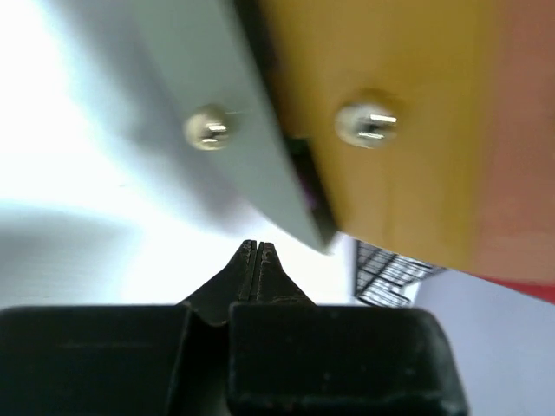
Q: What is the depth value of the spot at column 440, row 94, in m?
A: 0.115 meters.
Q: What's the depth to the spot at column 551, row 170, in m?
A: 0.113 meters.
Q: Could you check which is nearer to the camera, the spot at column 375, row 102 or the spot at column 228, row 227?
A: The spot at column 375, row 102.
Q: Give me the depth of the spot at column 74, row 170. (Unit: m)
A: 0.183 meters.
Q: How far into the scene is the spot at column 378, row 18, counting from the camera, in m?
A: 0.107 meters.
Q: what is distance of the spot at column 199, row 260 to the camera
(Unit: m)
A: 0.268 meters.
Q: Between the spot at column 228, row 227 and the spot at column 199, row 260, what's the distance, in m?
A: 0.036 meters.
Q: How far is the spot at column 375, row 102 from the spot at column 74, row 170, in m?
A: 0.157 meters.
